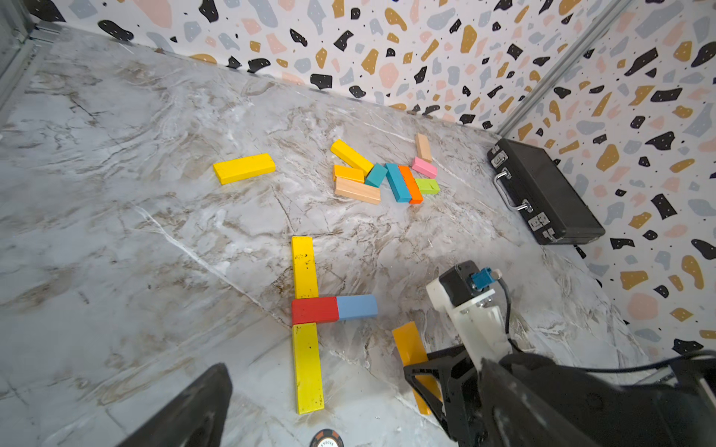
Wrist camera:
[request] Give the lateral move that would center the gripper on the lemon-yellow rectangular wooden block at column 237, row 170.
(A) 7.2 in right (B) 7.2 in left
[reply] (B) 7.2 in left
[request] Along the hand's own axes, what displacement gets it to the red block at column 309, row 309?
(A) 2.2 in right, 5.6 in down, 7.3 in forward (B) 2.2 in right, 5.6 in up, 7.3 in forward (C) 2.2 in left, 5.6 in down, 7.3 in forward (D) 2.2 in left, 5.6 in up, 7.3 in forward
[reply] (C) 2.2 in left, 5.6 in down, 7.3 in forward
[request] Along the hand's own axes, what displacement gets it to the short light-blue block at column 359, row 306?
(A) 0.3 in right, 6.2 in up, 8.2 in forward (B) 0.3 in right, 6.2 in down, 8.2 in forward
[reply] (B) 0.3 in right, 6.2 in down, 8.2 in forward
